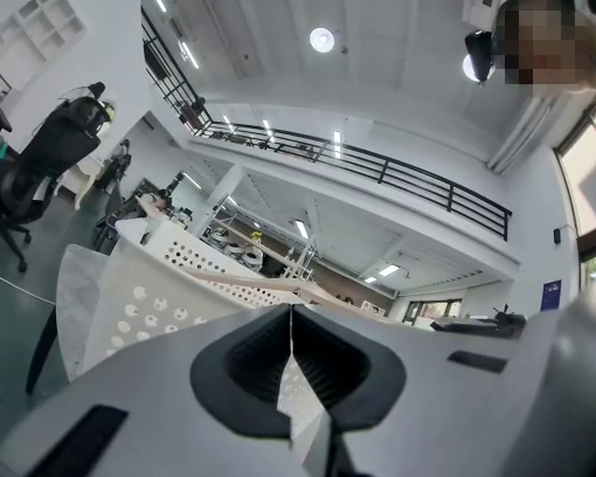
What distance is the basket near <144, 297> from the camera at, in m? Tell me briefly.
0.09 metres, roughly.
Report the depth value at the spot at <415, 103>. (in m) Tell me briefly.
The camera is 3.31 metres from the spot at <415, 103>.
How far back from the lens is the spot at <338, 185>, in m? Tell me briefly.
Its depth is about 2.85 metres.
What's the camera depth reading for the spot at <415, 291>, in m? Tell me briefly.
Its depth is about 5.49 metres.
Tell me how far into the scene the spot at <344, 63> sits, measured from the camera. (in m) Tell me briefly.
Somewhere near 3.31 metres.
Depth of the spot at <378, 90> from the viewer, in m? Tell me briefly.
3.59 metres, roughly.
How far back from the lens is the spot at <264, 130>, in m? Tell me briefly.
Around 4.01 metres.
